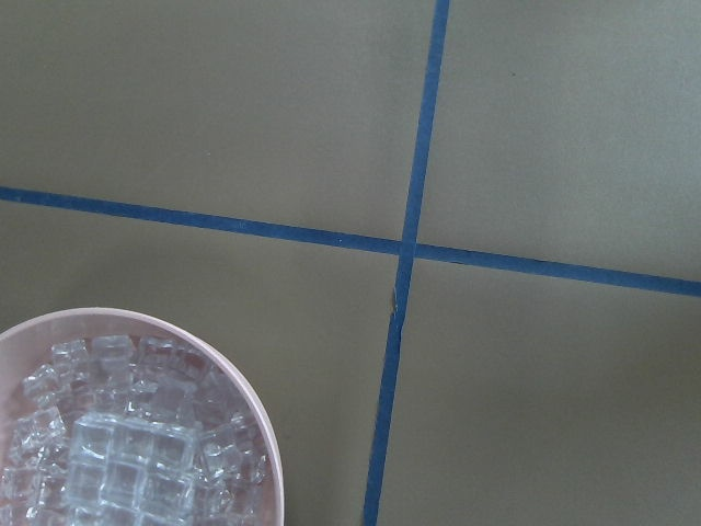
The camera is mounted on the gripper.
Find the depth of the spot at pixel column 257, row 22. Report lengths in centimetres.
37.9
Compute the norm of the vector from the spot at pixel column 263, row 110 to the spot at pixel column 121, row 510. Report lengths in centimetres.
27.6
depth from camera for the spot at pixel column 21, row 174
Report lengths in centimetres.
37.9
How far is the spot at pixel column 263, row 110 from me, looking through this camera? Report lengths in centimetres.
37.2
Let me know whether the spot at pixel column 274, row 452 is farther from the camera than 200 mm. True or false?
true
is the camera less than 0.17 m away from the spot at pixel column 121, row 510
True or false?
false
